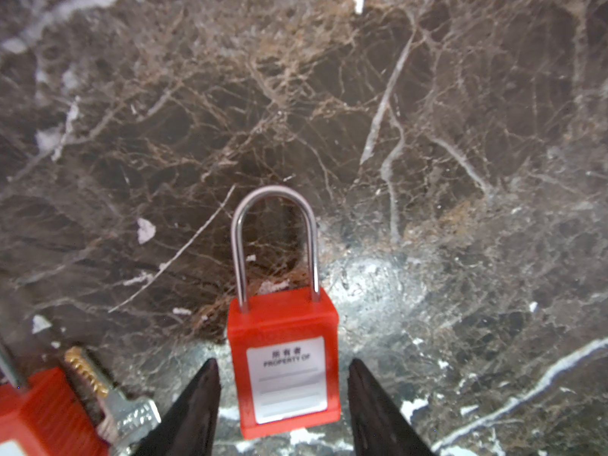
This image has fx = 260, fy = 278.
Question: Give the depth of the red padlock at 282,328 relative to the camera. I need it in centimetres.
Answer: 8.6 cm

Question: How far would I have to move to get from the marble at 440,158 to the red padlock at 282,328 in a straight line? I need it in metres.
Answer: 0.088 m

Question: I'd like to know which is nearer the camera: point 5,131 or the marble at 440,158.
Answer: Point 5,131

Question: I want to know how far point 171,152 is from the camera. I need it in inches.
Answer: 3.3 in

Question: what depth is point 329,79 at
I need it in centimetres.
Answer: 9.2 cm

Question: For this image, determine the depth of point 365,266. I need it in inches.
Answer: 4.4 in

